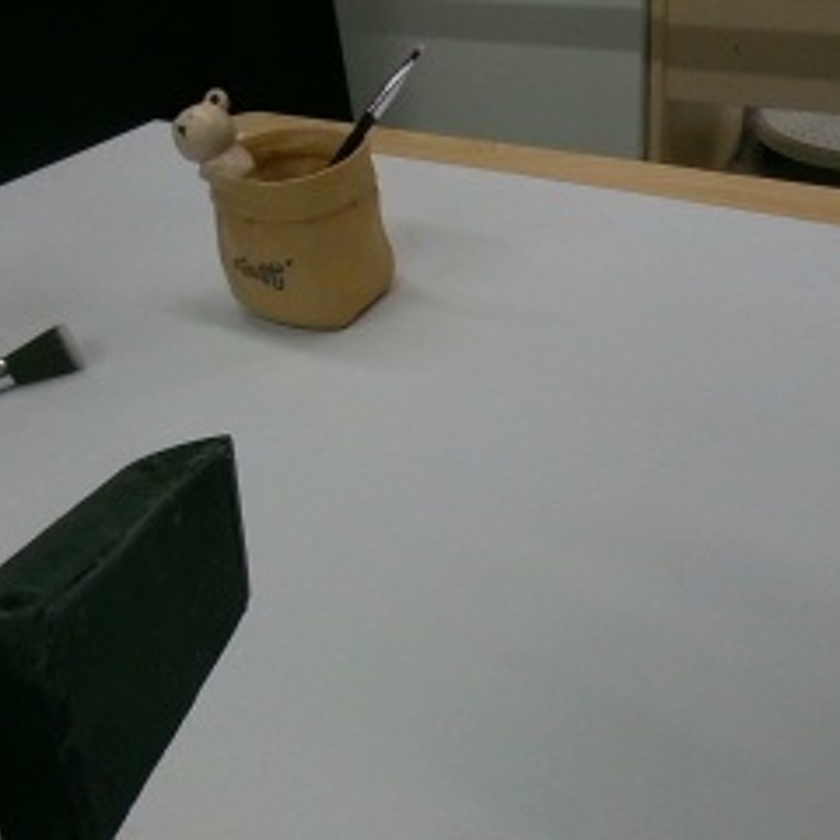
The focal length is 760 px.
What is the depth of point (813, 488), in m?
0.265
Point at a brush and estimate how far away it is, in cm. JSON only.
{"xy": [43, 358], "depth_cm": 35.6}
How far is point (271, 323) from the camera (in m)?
0.380
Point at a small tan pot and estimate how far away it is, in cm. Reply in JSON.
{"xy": [302, 236], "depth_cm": 33.9}
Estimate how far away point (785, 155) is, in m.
1.852
